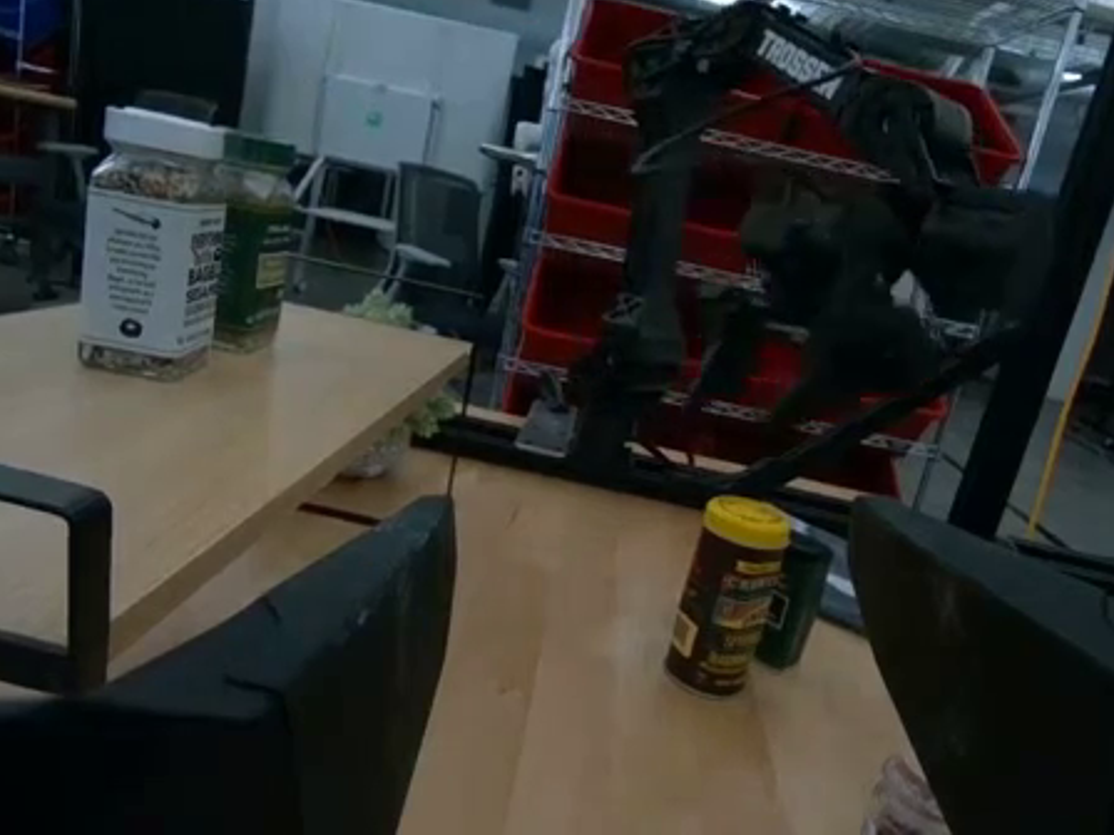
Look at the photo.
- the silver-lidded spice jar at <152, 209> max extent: 11 centimetres
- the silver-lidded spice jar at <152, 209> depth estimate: 32 centimetres
